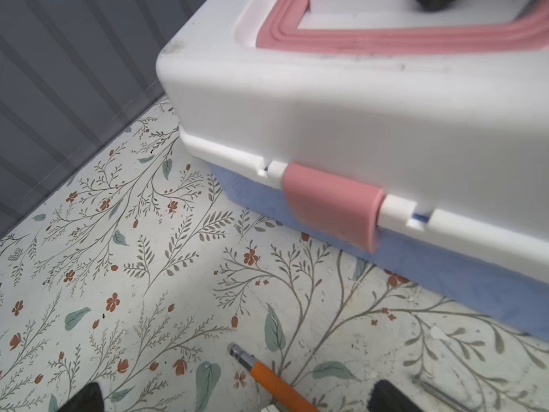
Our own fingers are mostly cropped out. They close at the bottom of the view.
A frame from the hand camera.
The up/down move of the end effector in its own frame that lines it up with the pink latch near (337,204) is 0.045 m up.
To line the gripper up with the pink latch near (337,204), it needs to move 0.049 m right.
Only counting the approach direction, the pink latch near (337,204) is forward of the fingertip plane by 0.059 m.
